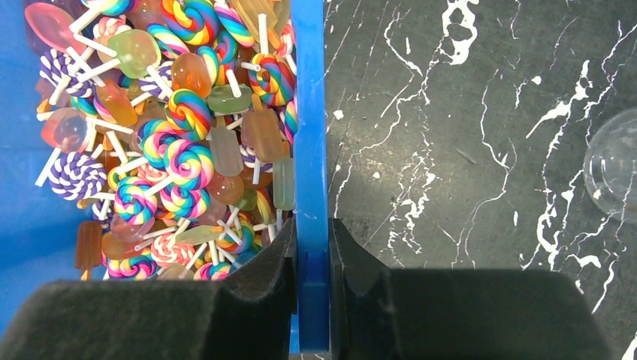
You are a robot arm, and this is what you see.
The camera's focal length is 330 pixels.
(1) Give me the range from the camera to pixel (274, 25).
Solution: Around 150 millimetres.
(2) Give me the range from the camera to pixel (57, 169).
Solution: Around 161 millimetres.
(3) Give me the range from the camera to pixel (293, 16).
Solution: Around 108 millimetres.
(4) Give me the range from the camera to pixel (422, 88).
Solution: Around 219 millimetres.
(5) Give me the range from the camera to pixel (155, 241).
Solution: Around 192 millimetres.
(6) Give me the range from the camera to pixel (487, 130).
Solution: Around 221 millimetres.
